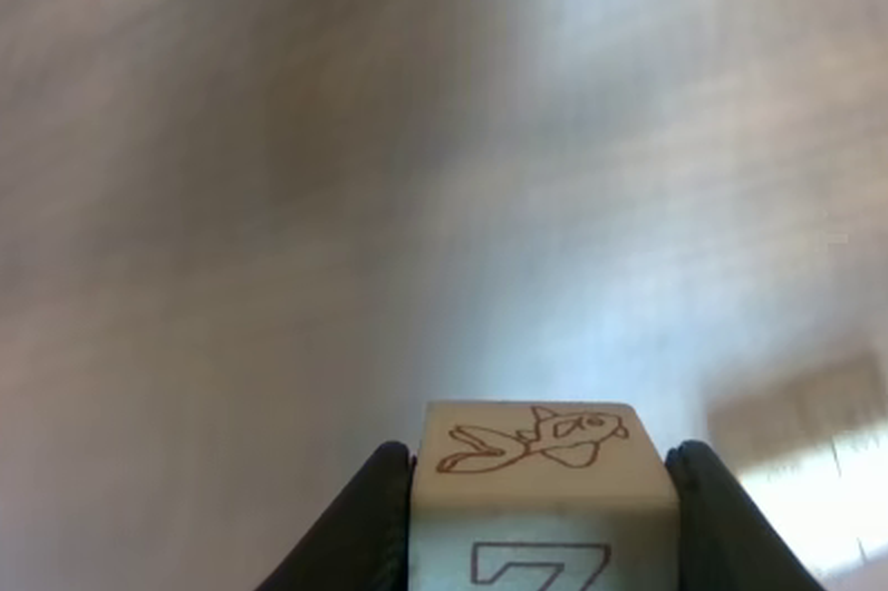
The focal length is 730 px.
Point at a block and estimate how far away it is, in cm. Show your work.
Location: (541, 493)
Opposite edges: (411, 514), (677, 514)
Apparent span = 677 - 411 = 266 px
Physical span ≈ 2.8 cm
Distance = focal length * physical span / apparent span = 730 * 2.8 / 266 = 7.7 cm
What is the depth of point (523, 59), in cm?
19.3
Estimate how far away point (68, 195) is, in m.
0.20
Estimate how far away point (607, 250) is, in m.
0.22
